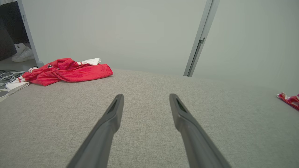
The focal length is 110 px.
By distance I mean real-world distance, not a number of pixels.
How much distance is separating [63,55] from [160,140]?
810 mm

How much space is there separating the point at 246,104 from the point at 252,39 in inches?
23.75

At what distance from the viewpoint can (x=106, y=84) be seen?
0.335 meters

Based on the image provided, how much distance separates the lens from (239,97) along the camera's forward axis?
0.366m

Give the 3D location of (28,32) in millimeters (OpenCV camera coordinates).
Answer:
(-701, -335, 626)

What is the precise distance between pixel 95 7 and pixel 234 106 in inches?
29.55

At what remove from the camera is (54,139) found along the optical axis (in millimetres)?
182

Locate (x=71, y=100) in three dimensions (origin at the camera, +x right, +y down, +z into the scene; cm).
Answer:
(-17.9, 2.5, 26.2)

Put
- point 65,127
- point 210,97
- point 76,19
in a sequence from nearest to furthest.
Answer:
point 65,127, point 210,97, point 76,19

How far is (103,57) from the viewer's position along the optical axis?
720mm

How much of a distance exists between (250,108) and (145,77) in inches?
13.08

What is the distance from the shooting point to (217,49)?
0.711m

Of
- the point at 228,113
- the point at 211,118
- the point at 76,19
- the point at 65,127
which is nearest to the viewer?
the point at 65,127

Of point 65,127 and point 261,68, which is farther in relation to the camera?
point 261,68

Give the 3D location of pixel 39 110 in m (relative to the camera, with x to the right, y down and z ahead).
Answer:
(-0.228, 0.043, 0.230)

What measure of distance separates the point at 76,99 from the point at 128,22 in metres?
0.530

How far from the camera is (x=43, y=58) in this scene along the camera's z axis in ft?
2.360

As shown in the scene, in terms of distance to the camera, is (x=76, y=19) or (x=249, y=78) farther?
(x=249, y=78)

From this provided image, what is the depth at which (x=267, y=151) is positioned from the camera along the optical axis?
0.685 feet

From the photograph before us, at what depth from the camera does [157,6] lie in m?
0.584

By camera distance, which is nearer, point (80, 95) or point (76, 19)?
point (80, 95)

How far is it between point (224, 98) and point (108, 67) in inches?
15.00

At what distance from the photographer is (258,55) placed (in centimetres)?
72.5
